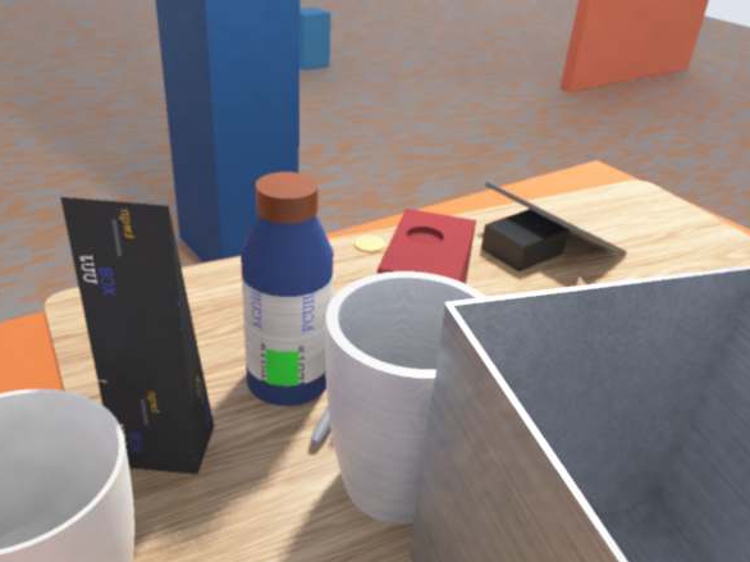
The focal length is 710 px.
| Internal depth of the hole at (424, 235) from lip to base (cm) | 0.4 |
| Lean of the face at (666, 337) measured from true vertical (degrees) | 0 |
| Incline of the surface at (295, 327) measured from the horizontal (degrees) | 90 |
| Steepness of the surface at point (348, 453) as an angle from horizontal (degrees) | 82 |
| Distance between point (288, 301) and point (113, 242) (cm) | 9.9 |
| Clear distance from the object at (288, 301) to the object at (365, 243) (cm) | 13.3 |
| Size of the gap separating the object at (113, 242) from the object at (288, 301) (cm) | 3.1 |
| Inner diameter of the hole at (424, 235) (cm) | 2.5 |
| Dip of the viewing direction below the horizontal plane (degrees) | 32 |
